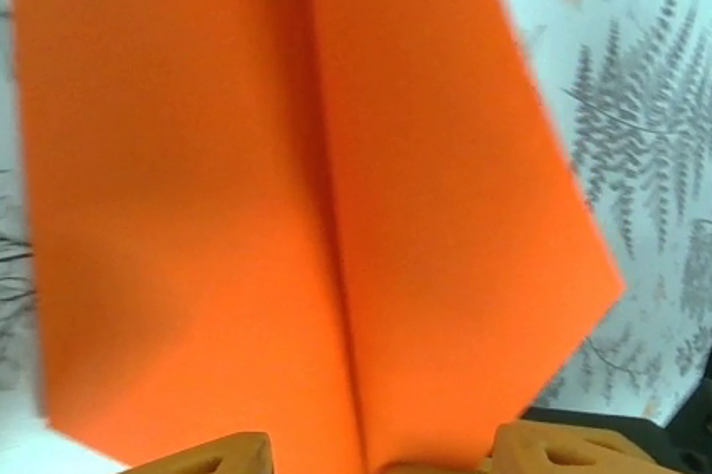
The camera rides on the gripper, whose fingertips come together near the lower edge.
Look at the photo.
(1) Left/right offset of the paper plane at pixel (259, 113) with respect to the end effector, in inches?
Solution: Estimate: 0.8 inches to the left.
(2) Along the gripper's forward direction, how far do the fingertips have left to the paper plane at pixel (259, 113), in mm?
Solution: Around 42 millimetres to go.
